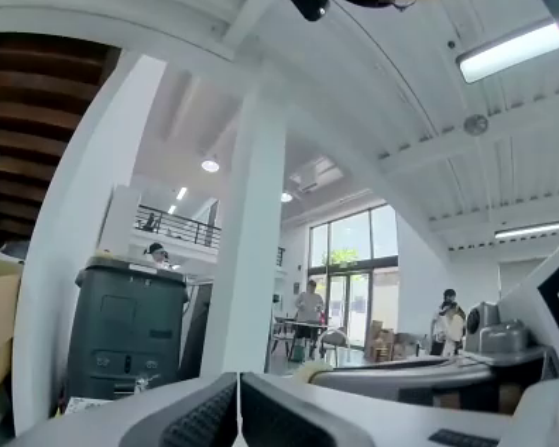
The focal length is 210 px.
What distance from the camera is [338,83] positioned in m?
1.621

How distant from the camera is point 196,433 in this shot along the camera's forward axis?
51mm

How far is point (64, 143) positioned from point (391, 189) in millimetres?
3338

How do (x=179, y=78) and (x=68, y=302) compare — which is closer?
(x=68, y=302)

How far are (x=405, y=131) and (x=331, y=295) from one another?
16.604 feet

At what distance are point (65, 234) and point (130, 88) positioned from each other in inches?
43.00

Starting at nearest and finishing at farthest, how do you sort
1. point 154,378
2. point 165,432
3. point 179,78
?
point 165,432
point 154,378
point 179,78

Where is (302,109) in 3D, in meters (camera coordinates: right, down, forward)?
(0.199, -0.892, 1.651)

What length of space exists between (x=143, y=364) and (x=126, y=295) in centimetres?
34.6

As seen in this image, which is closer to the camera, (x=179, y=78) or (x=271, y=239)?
(x=271, y=239)

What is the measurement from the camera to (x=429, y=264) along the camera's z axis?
4568 millimetres

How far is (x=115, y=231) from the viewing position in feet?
5.306

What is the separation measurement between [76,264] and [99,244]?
2.352 ft

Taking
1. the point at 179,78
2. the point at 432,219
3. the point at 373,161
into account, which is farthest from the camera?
the point at 432,219

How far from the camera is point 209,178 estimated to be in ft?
16.651

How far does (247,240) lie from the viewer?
91.6cm

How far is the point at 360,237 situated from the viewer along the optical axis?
6.478 m

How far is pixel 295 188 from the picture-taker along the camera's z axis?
5.775 meters

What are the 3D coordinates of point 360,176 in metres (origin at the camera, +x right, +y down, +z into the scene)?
(0.852, -0.501, 2.280)

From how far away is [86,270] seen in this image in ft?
2.386

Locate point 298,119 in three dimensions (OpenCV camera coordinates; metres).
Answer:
(0.160, -0.799, 1.633)

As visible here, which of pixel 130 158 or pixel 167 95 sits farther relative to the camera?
pixel 167 95

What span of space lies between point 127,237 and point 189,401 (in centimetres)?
213.0
